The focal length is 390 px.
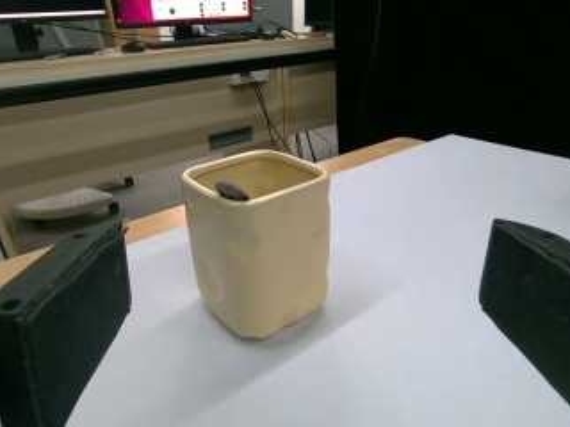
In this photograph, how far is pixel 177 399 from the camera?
0.743 feet

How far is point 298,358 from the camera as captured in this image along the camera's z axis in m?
0.254

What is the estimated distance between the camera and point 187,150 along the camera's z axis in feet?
5.049

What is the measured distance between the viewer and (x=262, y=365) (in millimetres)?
249

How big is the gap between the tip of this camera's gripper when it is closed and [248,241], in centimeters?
11.3

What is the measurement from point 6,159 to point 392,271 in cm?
128.4

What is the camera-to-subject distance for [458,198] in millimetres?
467

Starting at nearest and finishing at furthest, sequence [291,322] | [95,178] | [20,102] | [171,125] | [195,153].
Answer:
[291,322] < [20,102] < [95,178] < [171,125] < [195,153]

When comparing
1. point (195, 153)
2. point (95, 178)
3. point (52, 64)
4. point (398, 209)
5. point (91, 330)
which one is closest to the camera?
point (91, 330)

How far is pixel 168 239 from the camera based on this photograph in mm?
398

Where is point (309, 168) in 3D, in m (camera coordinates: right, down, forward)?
(0.016, -0.031, 0.267)

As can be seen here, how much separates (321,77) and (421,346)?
166.0 centimetres

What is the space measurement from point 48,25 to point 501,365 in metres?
2.100

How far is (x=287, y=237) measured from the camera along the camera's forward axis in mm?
238

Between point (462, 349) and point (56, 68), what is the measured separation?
1267 mm

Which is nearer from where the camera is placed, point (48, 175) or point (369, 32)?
point (48, 175)

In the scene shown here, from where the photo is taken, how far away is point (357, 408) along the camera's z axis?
0.727ft

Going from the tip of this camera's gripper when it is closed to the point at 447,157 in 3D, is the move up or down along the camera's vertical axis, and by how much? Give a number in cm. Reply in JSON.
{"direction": "up", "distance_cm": 9.2}

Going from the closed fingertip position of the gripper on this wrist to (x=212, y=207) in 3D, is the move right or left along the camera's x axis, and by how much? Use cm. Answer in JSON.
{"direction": "left", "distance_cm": 4.6}

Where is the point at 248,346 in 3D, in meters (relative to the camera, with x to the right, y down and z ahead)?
(-0.025, 0.091, 0.264)

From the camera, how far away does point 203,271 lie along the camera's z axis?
27.1 centimetres

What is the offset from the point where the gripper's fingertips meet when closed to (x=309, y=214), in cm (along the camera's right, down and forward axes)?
(1.2, -0.7, 13.1)

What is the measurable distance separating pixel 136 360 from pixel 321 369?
0.124 meters

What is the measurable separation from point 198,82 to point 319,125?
25.64 inches

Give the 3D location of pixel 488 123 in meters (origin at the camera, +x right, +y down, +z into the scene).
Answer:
(0.584, -0.259, 1.141)
